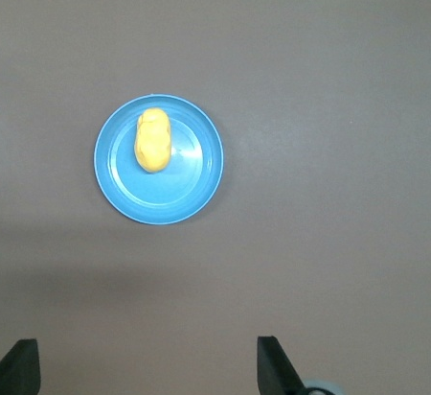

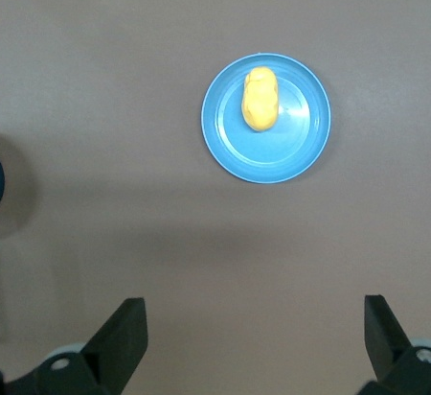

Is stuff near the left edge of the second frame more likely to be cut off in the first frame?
yes

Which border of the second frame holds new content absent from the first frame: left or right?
left

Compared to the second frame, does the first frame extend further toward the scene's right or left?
right

